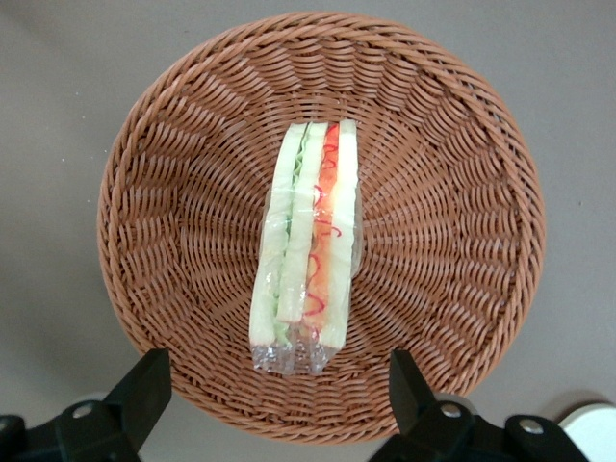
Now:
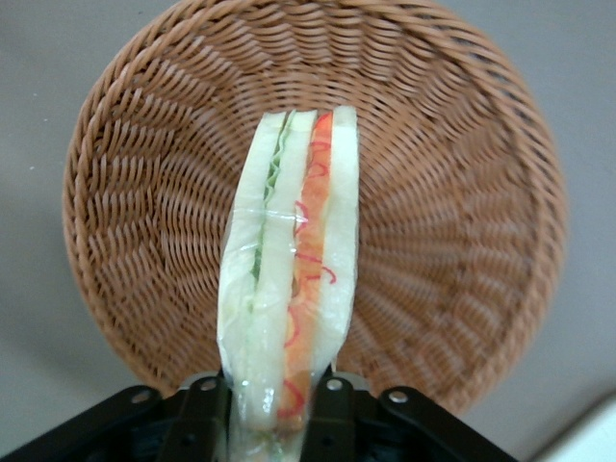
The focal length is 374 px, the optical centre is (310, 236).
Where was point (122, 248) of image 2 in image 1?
[146, 240]
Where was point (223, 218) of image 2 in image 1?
[243, 219]
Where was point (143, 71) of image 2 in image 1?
[192, 83]
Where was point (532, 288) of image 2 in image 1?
[514, 297]
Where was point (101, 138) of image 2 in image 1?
[145, 137]
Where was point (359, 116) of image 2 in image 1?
[373, 139]
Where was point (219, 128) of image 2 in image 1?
[248, 138]
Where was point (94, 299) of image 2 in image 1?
[117, 285]
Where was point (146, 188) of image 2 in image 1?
[174, 186]
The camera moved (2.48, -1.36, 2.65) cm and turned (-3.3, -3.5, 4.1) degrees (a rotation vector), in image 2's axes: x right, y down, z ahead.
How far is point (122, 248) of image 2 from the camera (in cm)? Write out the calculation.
In image 1: (146, 240)
Lens distortion: small
Without the rotation = (146, 240) rotated by (3.3, 3.5, -4.1) degrees = (172, 229)
Parallax in x = 172 − 122 = 50 px
Pixels from centre = 172 − 310 = -138 px
Depth = (focal length × move right − pixels from centre × move ahead) ÷ parallax = (374 × 2.48 − (-138) × 2.65) ÷ 50 = (927.52 − (-365.7)) ÷ 50 = 1293.22 ÷ 50 = 25.9 cm
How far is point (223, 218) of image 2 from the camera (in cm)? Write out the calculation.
In image 1: (243, 219)
Lens distortion: small
Without the rotation = (243, 219) rotated by (3.3, 3.5, -4.1) degrees = (264, 202)
Parallax in x = 264 − 223 = 41 px
Pixels from centre = 264 − 310 = -46 px
Depth = (focal length × move right − pixels from centre × move ahead) ÷ parallax = (374 × 2.48 − (-46) × 2.65) ÷ 41 = (927.52 − (-121.9)) ÷ 41 = 1049.42 ÷ 41 = 25.6 cm
